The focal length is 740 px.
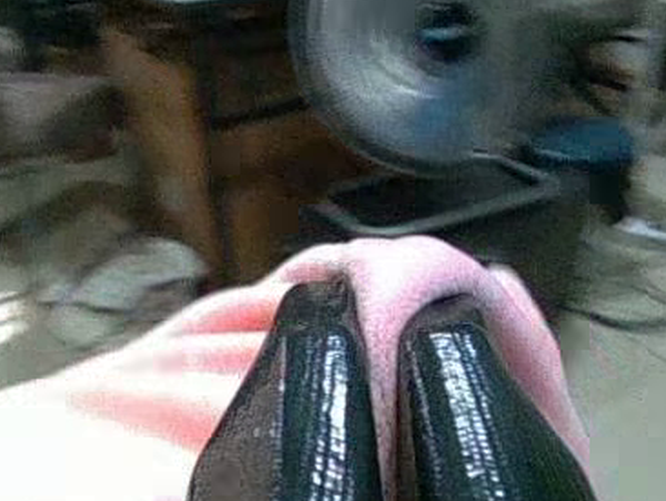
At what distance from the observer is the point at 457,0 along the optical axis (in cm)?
107.6

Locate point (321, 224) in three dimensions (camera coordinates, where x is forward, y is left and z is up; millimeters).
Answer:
(1174, 19, 40)

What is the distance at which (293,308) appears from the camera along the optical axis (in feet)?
0.263

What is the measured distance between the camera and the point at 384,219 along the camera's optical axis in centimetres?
114.8

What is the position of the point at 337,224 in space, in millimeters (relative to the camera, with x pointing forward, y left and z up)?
(1146, -6, 39)

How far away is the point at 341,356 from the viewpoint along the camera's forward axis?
72mm

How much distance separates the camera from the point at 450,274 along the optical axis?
0.311ft

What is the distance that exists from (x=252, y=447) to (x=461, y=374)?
0.021 m

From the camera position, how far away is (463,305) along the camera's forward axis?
0.086m

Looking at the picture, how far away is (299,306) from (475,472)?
27mm

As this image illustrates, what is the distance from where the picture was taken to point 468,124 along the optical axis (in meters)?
1.132

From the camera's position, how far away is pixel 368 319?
0.081 meters

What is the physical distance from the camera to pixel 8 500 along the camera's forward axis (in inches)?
3.17

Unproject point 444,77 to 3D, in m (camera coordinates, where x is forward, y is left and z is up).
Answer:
(1.102, -0.164, 0.255)
